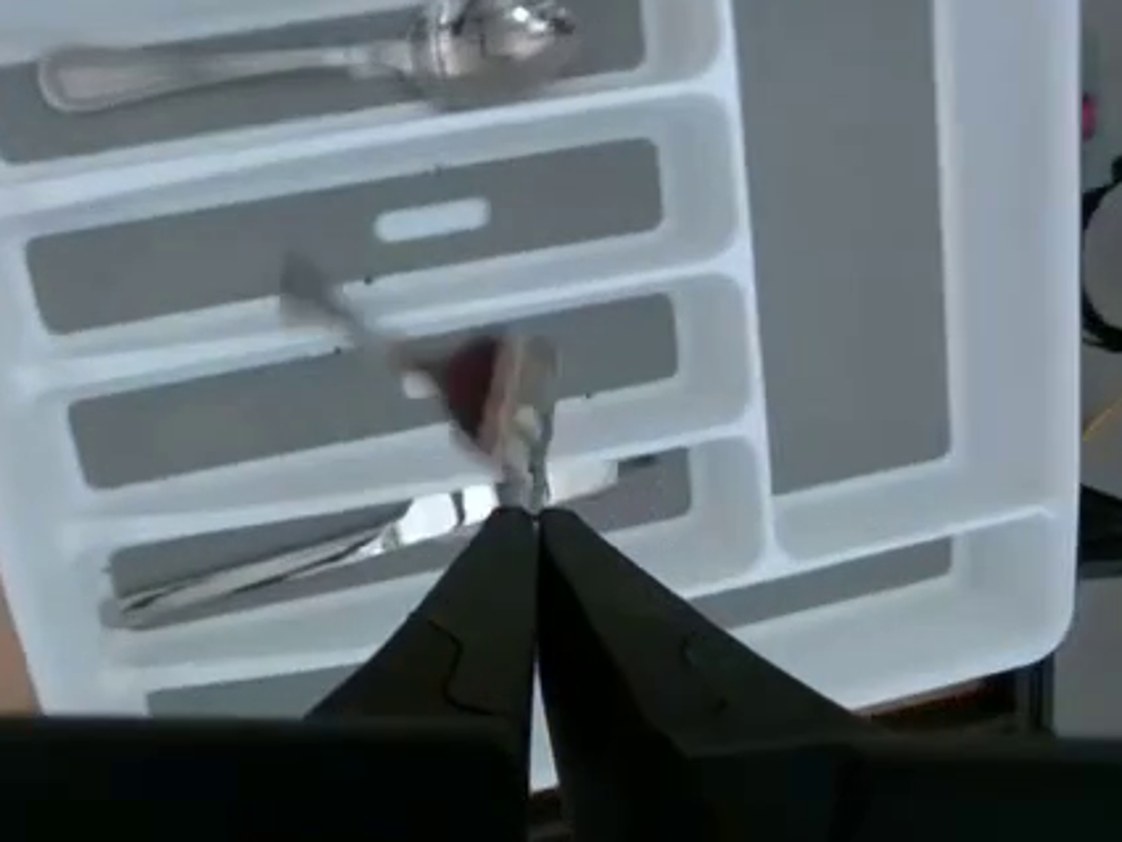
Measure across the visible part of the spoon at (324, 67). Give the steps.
Physical size ≈ 17.9 cm
Edges: (50, 107), (573, 32)
Size in the image = √((573 − 50)² + (107 − 32)²) = 528 px
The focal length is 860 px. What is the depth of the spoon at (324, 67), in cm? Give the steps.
Depth = focal length × physical size / size in the image = 860 × 17.9 / 528 = 29.2 cm
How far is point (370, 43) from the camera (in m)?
0.29
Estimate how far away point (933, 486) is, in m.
0.36
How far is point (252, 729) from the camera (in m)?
0.04
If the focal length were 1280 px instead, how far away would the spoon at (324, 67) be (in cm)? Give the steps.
Depth = focal length × physical size / size in the image = 1280 × 17.9 / 528 = 43.4 cm
